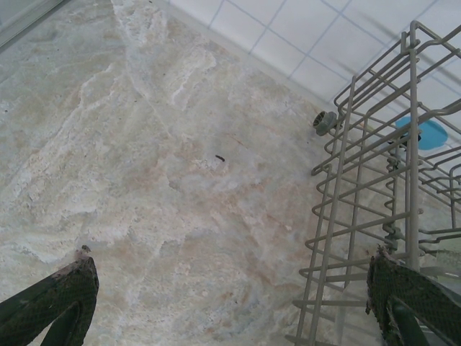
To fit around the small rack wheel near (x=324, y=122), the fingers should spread 3.0 cm.
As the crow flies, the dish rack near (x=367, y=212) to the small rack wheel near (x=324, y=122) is 13.7 cm.
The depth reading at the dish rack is 38.5 cm.
